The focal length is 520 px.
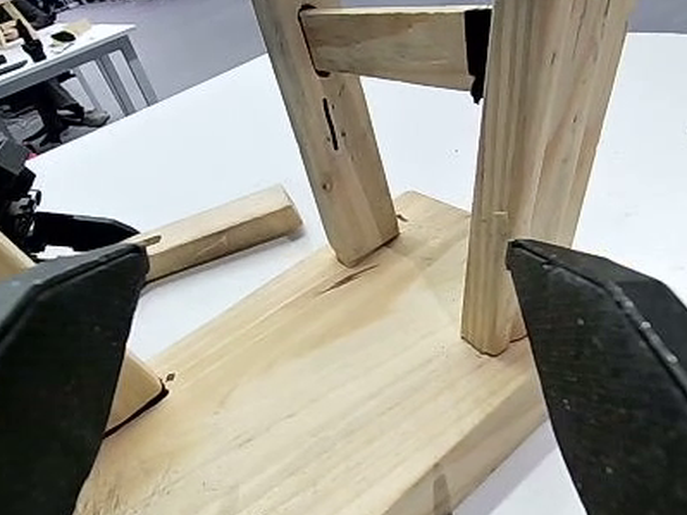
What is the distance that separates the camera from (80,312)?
75 millimetres

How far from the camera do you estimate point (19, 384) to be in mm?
61

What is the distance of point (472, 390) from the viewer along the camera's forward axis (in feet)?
0.62

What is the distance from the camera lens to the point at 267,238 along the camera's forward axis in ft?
1.19

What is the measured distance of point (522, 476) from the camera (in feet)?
0.61

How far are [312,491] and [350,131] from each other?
153 mm

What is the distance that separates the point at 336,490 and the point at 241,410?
0.179 ft

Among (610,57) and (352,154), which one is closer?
(610,57)

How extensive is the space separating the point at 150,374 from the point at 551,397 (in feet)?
0.60

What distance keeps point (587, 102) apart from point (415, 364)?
109 millimetres

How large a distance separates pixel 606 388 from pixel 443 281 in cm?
17.0

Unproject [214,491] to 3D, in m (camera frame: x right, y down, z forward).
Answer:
(-0.045, 0.081, 0.184)

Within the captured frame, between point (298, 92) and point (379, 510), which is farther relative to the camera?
point (298, 92)

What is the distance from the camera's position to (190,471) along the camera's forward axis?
19.4 cm

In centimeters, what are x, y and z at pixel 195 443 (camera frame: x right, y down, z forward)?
(-5.7, 7.2, 20.3)

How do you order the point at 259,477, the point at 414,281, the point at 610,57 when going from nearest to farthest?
the point at 610,57, the point at 259,477, the point at 414,281

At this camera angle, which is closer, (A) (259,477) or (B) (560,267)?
(B) (560,267)

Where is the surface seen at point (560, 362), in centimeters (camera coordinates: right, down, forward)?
(3.3, 1.6, 8.4)

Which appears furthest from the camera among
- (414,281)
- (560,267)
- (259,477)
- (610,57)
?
(414,281)

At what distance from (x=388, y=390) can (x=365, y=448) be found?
25 millimetres

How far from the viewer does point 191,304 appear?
33.3cm

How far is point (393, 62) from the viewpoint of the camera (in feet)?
0.61

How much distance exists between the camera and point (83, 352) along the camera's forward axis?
0.08 m
